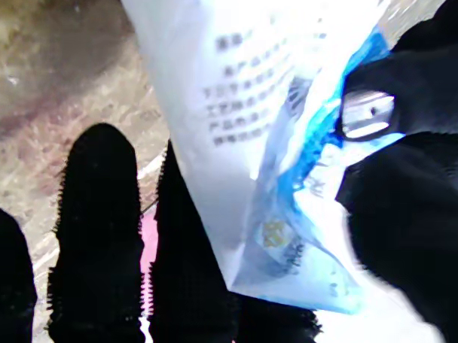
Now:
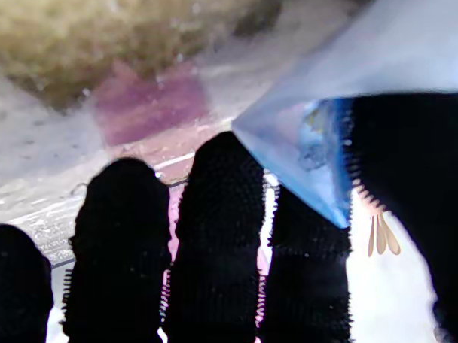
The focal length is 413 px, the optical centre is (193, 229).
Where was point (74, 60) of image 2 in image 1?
out of view
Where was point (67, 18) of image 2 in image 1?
out of view
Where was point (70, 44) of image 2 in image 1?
out of view
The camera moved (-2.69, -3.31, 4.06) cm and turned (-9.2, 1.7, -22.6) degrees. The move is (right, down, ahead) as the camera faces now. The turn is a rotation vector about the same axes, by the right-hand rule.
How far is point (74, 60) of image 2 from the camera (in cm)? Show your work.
Match in image 1: out of view, so can't triangulate
Depth by eye ≈ 5.6 cm
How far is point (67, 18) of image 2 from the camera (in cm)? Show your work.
Match in image 1: out of view, so can't triangulate
Depth by eye ≈ 4.7 cm
